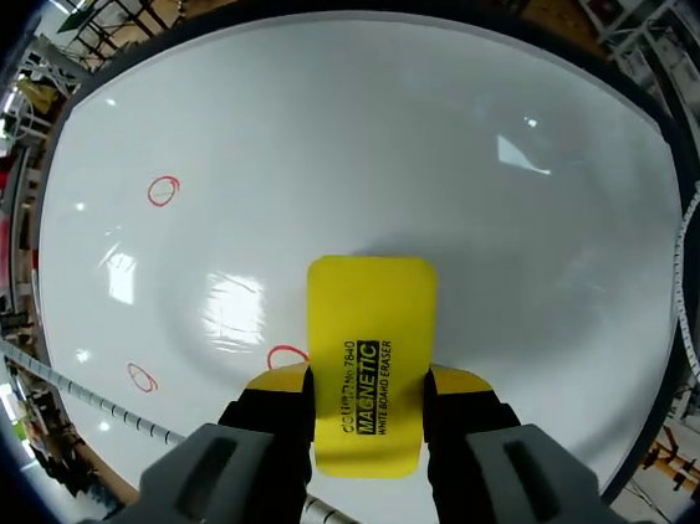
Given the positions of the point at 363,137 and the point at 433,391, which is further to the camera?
the point at 363,137

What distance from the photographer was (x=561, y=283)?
0.123 m

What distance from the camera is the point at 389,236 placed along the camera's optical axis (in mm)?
134

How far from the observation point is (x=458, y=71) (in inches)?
5.08

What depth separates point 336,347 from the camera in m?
0.088

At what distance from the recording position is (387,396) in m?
0.087

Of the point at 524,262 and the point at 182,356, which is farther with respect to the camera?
the point at 182,356

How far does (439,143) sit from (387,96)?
0.044 meters

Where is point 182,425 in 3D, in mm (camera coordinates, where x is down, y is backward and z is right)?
(134, -151, -141)

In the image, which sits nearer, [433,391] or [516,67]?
[433,391]

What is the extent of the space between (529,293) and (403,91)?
144 mm

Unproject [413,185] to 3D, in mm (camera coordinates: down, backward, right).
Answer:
(-41, -133, 34)

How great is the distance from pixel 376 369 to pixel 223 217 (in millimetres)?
121

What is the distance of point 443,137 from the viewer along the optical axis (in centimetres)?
13.1

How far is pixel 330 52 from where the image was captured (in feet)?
0.450

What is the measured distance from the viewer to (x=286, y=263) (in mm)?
140

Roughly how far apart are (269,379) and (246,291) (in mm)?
70

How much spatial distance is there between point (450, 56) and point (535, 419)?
261mm

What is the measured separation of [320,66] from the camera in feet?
0.453

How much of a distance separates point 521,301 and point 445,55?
0.556ft

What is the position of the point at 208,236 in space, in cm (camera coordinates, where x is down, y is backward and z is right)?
(-1.5, -14.5, -8.8)
